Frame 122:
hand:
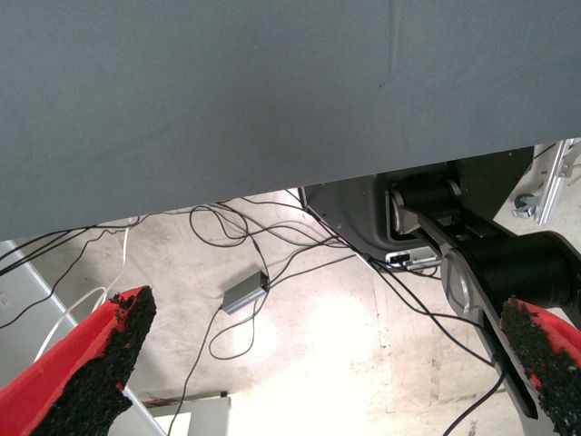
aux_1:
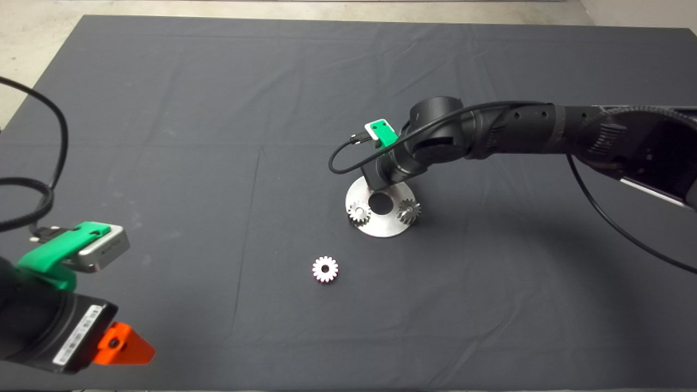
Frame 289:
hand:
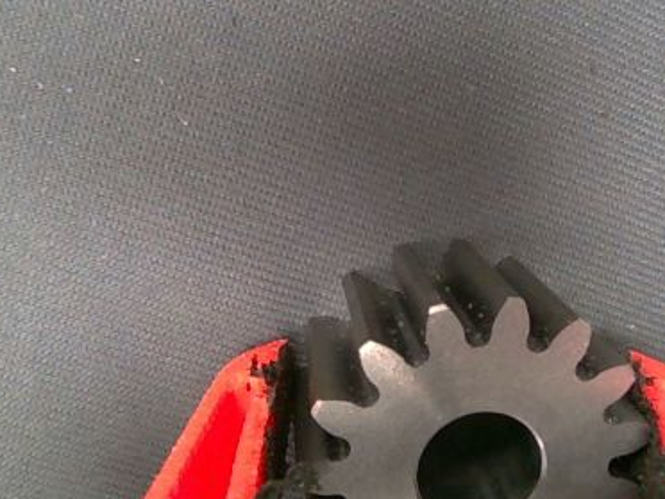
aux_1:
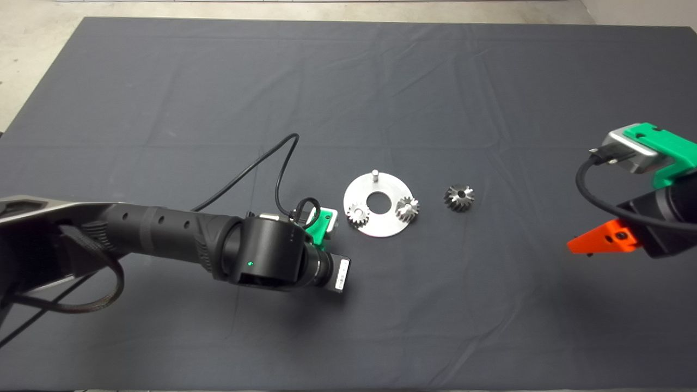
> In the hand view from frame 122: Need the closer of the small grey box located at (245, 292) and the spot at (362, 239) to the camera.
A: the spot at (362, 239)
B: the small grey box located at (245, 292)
A
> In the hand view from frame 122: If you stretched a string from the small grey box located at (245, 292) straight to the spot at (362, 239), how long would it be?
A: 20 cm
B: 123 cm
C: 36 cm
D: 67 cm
D
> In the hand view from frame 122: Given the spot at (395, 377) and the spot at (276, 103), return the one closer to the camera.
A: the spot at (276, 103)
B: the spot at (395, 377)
A
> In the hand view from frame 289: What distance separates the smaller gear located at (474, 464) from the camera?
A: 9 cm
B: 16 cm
A
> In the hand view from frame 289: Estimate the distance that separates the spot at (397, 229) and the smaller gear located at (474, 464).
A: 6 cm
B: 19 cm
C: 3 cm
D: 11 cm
C
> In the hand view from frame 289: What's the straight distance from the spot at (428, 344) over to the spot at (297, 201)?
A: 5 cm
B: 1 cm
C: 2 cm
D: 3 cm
D
